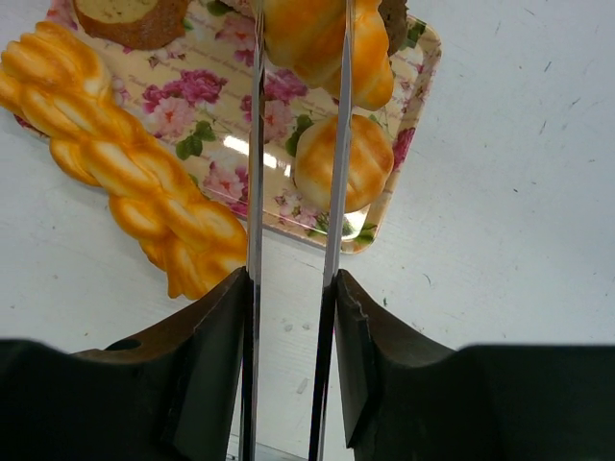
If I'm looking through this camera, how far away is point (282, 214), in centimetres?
Around 31.8 centimetres.
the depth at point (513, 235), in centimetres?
Approximately 35.7 centimetres.
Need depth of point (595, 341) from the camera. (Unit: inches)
Maybe 14.7 inches.
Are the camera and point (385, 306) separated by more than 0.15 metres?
yes
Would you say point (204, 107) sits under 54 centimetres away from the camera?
yes
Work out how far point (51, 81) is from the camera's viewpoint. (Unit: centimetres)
It's about 25.6 centimetres away.
